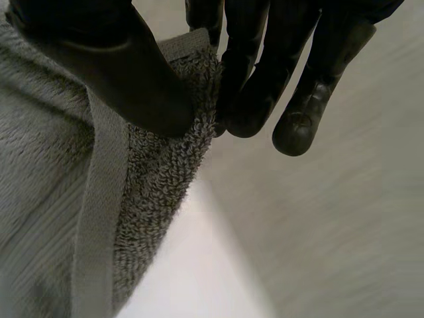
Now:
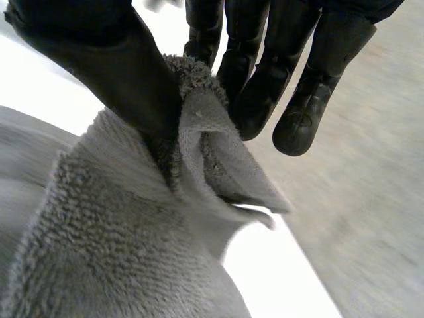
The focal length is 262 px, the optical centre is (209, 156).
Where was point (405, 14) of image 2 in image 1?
out of view
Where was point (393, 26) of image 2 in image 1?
out of view
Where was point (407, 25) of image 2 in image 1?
out of view
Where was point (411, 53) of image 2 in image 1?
out of view
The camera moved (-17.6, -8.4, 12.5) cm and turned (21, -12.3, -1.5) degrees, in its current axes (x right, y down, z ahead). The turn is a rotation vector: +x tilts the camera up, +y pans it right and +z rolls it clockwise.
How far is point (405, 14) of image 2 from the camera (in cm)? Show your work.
Same point in image 1: out of view, so can't triangulate
Depth by eye: about 58.1 cm
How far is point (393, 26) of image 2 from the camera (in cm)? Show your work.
Same point in image 1: out of view, so can't triangulate
Depth by eye: about 59.1 cm
